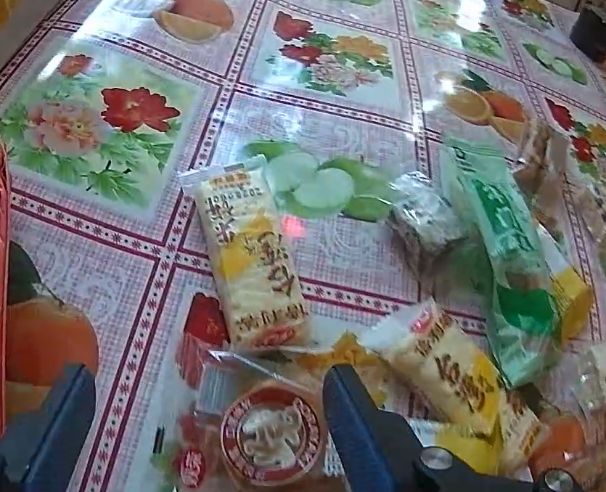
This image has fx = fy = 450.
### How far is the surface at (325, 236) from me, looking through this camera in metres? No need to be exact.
I'd estimate 0.21 m.

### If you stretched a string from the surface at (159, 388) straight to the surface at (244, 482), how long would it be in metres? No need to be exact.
roughly 0.05 m

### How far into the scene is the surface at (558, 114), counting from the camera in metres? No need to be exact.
I'd estimate 0.33 m.

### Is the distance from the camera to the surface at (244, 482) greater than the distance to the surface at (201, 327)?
no

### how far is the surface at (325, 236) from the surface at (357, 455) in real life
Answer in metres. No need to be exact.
roughly 0.13 m

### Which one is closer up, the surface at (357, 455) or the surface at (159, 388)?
The closer one is the surface at (357, 455).

